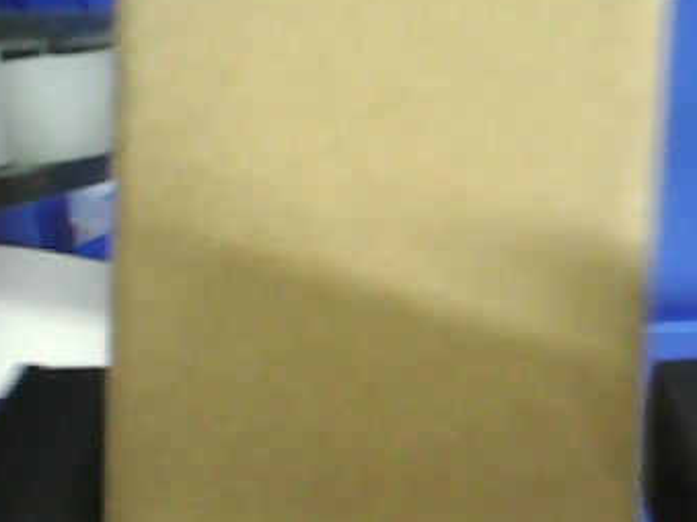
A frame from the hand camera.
(1) Give the depth of the plain tan cardboard box near (395,146) relative to the camera. Reply in plain English.
Solution: It's 9.1 centimetres away.
(2) What distance is the surface at (371,500) from the camera at? Reply in plain English.
Solution: It's roughly 9.5 centimetres from the lens.
(3) Depth estimate for the surface at (640,72), please. Reply in plain English.
Solution: Approximately 8.6 centimetres.
(4) Along the viewing direction, how far away is the surface at (216,336)? Reply in plain English.
Solution: The surface at (216,336) sits about 9.6 centimetres away.
(5) How far is the surface at (210,412) from where the picture was taken? Reply in plain English.
Solution: About 9.6 centimetres.
(6) please estimate depth for the surface at (434,272)
Reply in plain English.
Solution: Maybe 9.3 centimetres.
